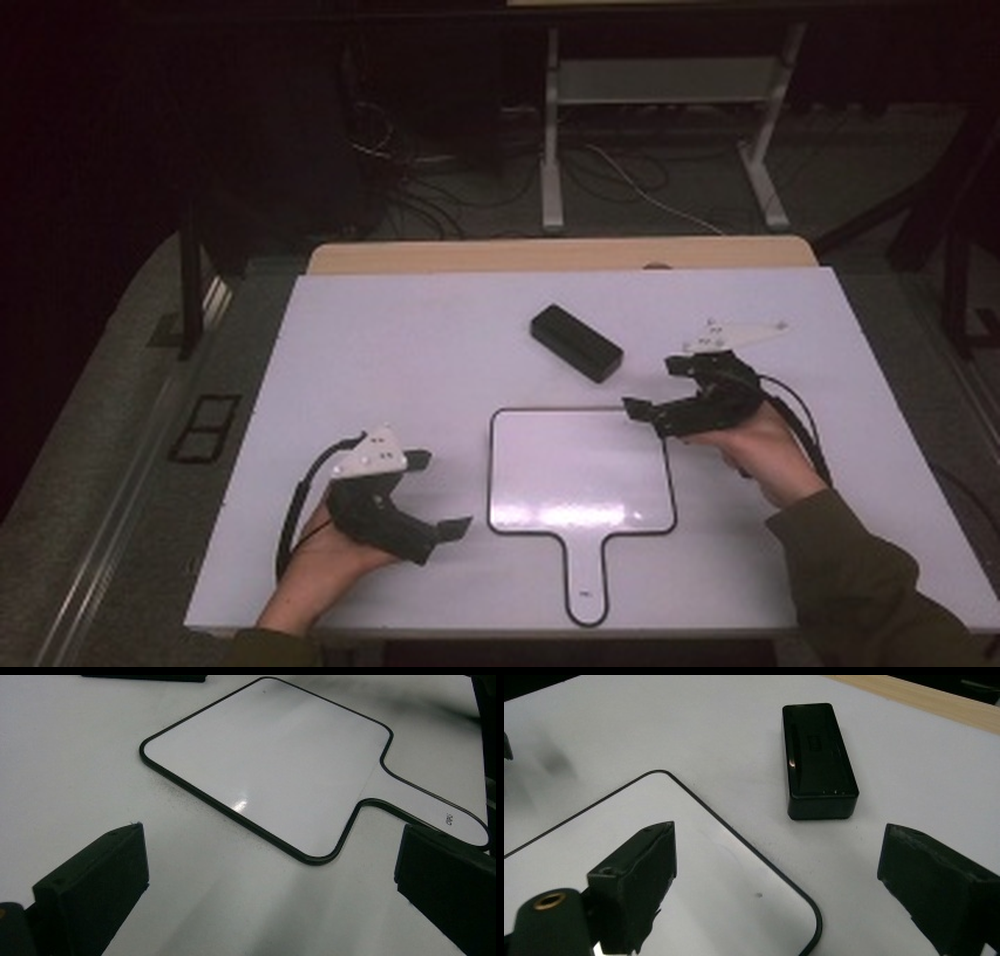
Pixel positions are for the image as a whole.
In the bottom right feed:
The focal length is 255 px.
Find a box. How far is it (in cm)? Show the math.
Position in the image: (819, 760)
Endpoints: (788, 763), (848, 760)
Span in pixels = √((848 - 788)² + (763 - 760)²) = 60 px
Physical span ≈ 4.7 cm
Distance from the camera = focal length · physical span / span in pixels = 255 · 4.7 / 60 = 20.0 cm
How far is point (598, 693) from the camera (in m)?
0.371
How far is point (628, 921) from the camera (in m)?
0.064
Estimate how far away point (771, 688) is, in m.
0.330
